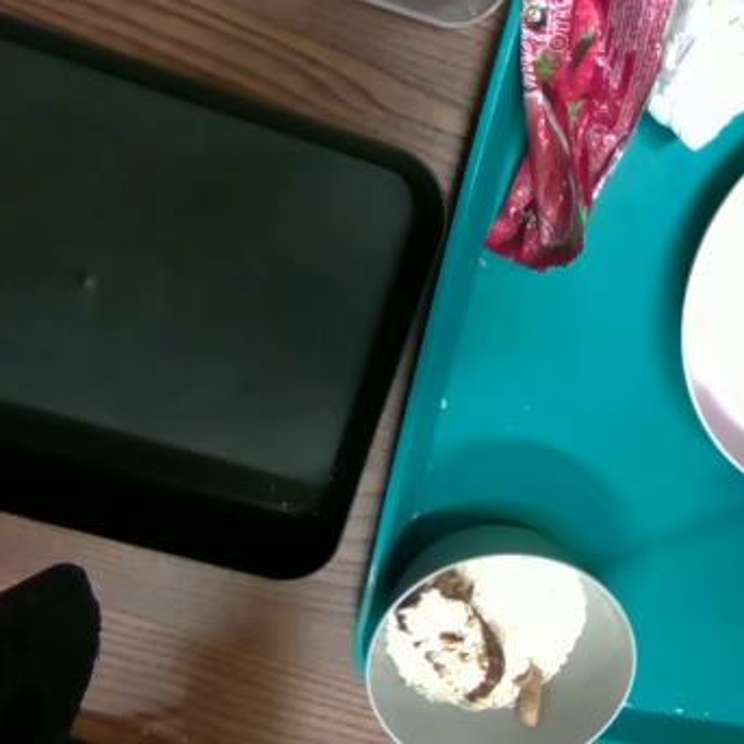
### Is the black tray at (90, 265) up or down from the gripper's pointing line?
down

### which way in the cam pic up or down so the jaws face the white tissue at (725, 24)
up

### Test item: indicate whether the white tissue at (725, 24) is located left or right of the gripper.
right

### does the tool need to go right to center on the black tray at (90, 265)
no

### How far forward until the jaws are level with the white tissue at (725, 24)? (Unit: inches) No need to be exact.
8 in

